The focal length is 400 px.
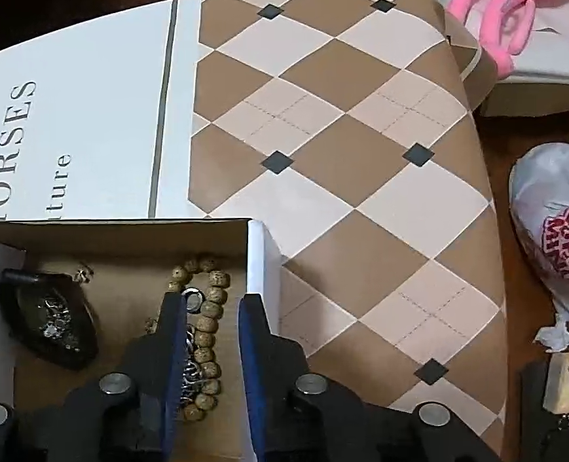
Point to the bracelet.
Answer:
(208, 282)

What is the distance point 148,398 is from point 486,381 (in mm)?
190

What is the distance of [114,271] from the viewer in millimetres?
227

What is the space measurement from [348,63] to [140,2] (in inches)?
35.23

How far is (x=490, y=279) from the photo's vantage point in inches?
8.06

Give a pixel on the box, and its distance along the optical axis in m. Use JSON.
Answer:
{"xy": [116, 233], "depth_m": 0.177}

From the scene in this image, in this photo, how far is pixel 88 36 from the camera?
0.281 metres

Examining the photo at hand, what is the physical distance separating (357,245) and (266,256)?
77 millimetres

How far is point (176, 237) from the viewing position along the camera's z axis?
0.182 m

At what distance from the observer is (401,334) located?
204 millimetres

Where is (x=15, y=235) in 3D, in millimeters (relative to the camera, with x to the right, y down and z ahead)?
(-149, 5, 190)

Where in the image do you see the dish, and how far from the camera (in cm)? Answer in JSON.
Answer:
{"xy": [51, 321], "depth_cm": 22.0}

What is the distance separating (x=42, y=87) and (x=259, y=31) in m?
0.185

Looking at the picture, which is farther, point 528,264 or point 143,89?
point 528,264

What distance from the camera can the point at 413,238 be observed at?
216 millimetres

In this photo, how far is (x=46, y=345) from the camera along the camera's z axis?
20.7 cm

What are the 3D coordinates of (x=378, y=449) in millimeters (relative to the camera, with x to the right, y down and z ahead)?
(19, 41, 68)

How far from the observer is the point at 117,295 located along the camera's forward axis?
0.734 ft

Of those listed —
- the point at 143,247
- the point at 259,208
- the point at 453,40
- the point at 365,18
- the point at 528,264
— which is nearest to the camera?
the point at 143,247

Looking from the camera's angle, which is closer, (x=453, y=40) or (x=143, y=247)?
(x=143, y=247)
